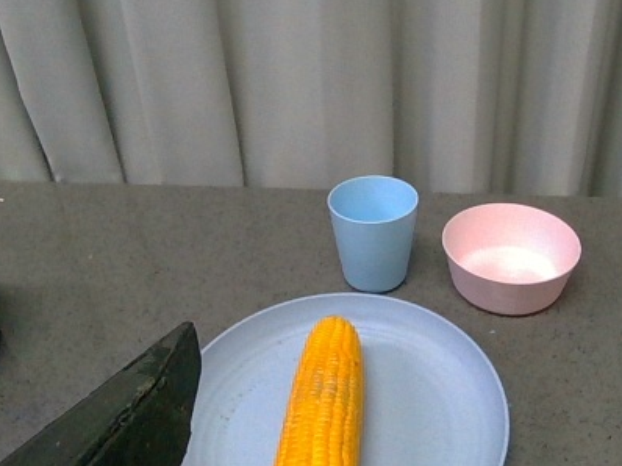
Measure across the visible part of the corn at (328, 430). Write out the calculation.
True size ≈ 4.6 cm
Edges: (283, 426), (359, 433)
Apparent size = √((359 − 283)² + (433 − 426)²) = 76 px
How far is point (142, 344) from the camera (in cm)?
50.2
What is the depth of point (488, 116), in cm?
67.4
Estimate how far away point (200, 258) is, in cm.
60.1
